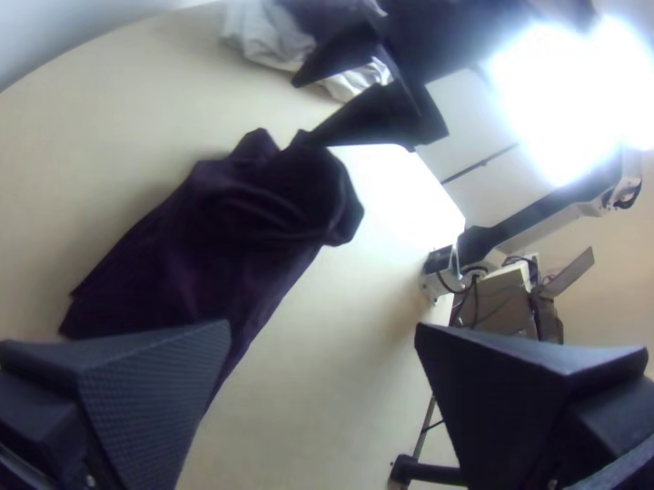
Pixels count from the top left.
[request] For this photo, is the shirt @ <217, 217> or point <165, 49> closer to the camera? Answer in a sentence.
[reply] In the comparison between the shirt @ <217, 217> and point <165, 49>, the closer to the camera is the shirt @ <217, 217>.
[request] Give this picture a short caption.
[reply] Robot grippers handling dark fabric on a table
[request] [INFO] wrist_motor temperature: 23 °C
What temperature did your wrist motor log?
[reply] The wrist motor logged a temperature of 23 °C.
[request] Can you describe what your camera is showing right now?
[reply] A pale tabletop holds a dark purple piece of fabric, with a black gripper reaching onto it from above and another pair of black gripper fingers in the foreground. More fabric, some of it whitish, lies near the top edge. On the right there is a very bright light and another piece of robotic equipment with cables.
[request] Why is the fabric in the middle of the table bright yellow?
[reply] It isn't yellow; it's dark purple.
